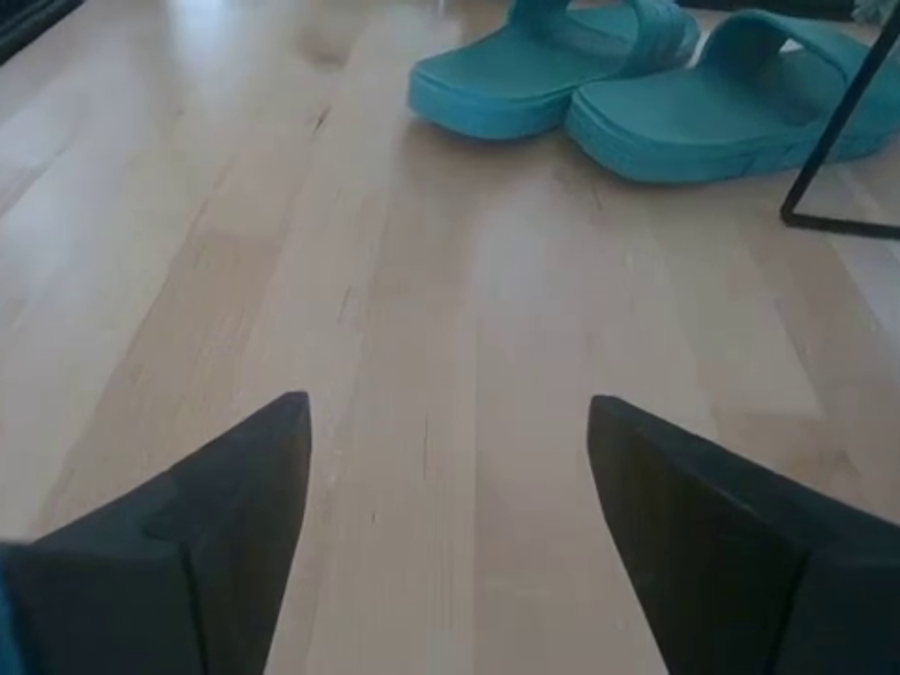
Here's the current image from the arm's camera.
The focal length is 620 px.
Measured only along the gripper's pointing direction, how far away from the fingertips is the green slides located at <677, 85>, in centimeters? 31.2 centimeters.
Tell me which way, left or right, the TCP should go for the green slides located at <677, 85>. Right.
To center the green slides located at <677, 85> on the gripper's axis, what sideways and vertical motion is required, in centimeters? Right: 16.2 centimeters and up: 6.9 centimeters.
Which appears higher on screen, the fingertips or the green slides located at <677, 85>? The green slides located at <677, 85>.
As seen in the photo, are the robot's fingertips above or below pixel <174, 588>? Above.
